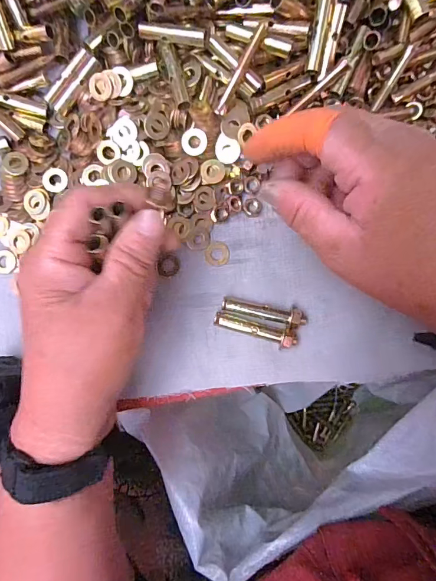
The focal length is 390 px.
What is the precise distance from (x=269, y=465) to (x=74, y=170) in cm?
43.6

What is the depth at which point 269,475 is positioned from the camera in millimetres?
502

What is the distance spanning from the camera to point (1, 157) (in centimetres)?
26.6

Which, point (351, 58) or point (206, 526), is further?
point (206, 526)

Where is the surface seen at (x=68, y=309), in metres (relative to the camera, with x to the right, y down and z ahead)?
(-0.069, 0.009, 0.176)

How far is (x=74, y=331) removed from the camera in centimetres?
17.5

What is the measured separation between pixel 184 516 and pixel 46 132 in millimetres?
314

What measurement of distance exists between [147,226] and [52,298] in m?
0.06

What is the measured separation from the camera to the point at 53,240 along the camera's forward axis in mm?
178

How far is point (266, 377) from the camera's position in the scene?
0.26 m

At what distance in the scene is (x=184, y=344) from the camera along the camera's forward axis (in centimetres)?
26.2

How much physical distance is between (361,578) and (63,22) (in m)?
0.42

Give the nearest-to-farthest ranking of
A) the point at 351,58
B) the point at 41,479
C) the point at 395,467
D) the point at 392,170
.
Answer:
the point at 392,170 → the point at 41,479 → the point at 351,58 → the point at 395,467

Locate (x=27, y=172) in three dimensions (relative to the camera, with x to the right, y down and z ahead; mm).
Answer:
(-134, -83, 269)

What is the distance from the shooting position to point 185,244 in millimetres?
266

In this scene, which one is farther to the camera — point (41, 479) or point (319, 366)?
point (319, 366)

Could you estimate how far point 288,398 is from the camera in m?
0.59

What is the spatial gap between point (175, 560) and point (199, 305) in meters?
0.21

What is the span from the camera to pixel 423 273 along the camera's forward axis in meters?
0.17

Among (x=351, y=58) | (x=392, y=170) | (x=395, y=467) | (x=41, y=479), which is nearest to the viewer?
(x=392, y=170)

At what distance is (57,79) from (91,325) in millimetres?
192

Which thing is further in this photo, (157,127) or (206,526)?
(206,526)

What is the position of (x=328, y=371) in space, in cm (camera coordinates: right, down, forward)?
(7.4, 5.4, 25.9)
